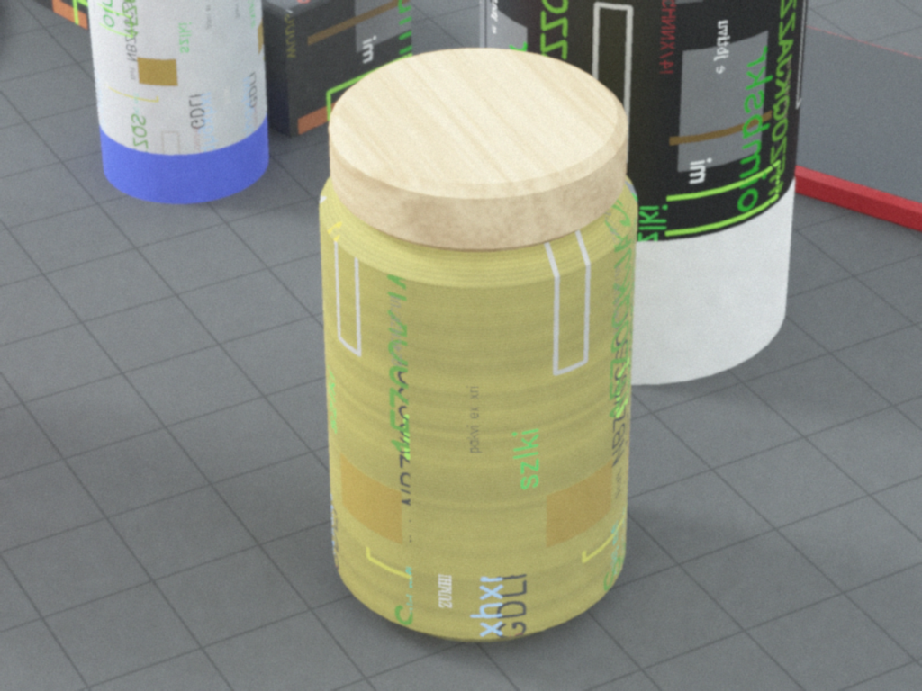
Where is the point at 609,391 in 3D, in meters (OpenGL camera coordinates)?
(0.030, -0.009, -0.538)

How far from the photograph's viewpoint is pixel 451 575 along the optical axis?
1.798ft

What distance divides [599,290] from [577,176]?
0.086 feet

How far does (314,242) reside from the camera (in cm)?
69.7

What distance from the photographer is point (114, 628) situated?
569 mm

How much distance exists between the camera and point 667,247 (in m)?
0.622

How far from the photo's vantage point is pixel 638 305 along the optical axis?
630 millimetres

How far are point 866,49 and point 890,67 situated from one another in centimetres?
1.2

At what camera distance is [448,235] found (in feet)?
1.659

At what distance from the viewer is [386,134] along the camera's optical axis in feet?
1.695

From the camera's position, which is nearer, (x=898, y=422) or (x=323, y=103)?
(x=898, y=422)

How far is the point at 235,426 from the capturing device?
0.630 m

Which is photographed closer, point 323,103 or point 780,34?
point 780,34

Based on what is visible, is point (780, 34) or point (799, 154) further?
point (799, 154)

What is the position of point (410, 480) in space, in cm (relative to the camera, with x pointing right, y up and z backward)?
(-1.0, -2.7, -53.8)

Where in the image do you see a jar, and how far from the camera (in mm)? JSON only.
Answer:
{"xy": [478, 341], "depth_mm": 515}

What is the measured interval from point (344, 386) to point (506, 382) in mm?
37

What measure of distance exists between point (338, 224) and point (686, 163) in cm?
11.5
